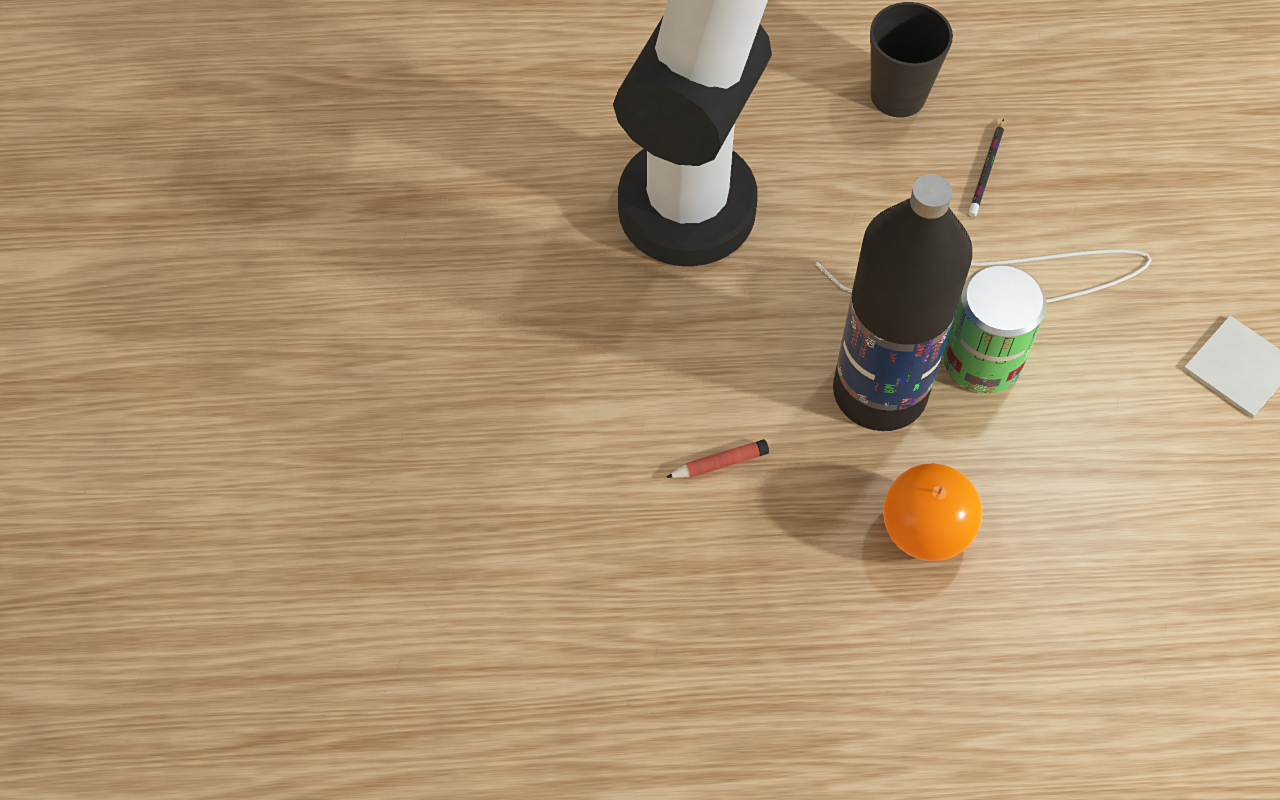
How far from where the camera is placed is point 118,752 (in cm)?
140.8

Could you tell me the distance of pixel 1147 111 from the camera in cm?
172.8

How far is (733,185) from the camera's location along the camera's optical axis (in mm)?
1640

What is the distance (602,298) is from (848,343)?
263 mm

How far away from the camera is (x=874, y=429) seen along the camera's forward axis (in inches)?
61.07

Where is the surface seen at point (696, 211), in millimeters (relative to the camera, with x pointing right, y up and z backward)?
(53, 176, -1602)

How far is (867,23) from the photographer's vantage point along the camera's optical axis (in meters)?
1.782

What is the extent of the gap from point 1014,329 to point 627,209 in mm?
386

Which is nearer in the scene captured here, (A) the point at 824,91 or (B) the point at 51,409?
(B) the point at 51,409

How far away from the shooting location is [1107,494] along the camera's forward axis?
1523 mm

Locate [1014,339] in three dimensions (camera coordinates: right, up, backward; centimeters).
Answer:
(32.4, 5.2, -148.3)

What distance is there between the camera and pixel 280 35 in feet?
5.812

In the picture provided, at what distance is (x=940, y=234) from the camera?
52.02 inches

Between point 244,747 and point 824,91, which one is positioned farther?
point 824,91

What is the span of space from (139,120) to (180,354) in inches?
11.09

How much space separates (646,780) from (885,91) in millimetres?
721

